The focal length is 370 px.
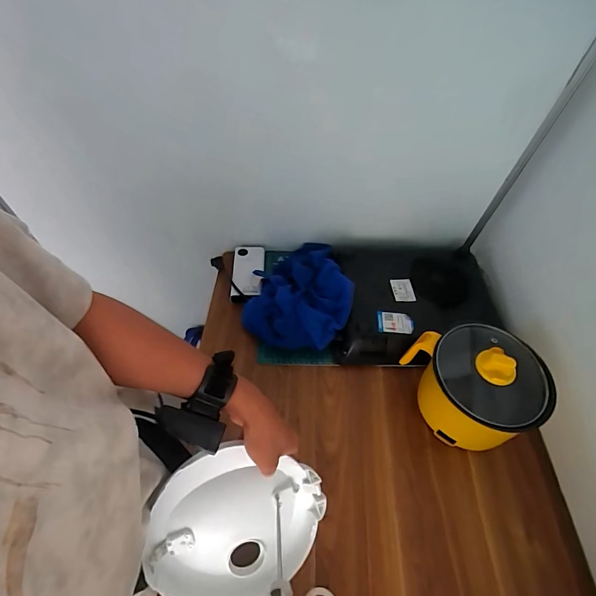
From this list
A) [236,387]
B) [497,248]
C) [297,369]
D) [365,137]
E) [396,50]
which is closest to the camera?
[396,50]

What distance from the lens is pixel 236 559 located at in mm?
473

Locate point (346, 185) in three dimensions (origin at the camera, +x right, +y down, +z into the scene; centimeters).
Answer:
(8.1, -18.6, 61.2)

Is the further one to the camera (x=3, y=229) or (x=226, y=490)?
(x=226, y=490)

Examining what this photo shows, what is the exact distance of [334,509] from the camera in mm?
542

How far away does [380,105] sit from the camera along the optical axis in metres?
0.39

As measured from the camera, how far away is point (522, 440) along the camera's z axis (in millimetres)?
610

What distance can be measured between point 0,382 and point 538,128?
767 millimetres

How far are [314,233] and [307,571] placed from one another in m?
0.59

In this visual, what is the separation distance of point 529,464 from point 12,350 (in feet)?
2.30

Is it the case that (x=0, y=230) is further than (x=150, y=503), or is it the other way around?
(x=150, y=503)

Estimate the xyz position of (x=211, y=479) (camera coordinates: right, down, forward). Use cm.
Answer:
(-11.0, 23.1, 47.0)

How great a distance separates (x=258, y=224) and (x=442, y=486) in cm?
56.8

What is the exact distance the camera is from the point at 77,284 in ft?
1.09

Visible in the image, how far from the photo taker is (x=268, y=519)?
1.549 feet

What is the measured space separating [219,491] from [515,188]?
743 mm

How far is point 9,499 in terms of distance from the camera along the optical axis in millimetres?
227

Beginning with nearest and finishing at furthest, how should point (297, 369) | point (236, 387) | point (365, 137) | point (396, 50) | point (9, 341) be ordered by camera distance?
point (9, 341) → point (396, 50) → point (236, 387) → point (365, 137) → point (297, 369)

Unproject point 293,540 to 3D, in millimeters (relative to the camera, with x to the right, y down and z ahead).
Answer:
(-6, 314, 479)

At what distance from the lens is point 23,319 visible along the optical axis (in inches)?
10.10

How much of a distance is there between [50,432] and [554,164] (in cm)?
84.1

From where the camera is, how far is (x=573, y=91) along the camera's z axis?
22.26 inches

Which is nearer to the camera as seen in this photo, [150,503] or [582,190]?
[150,503]
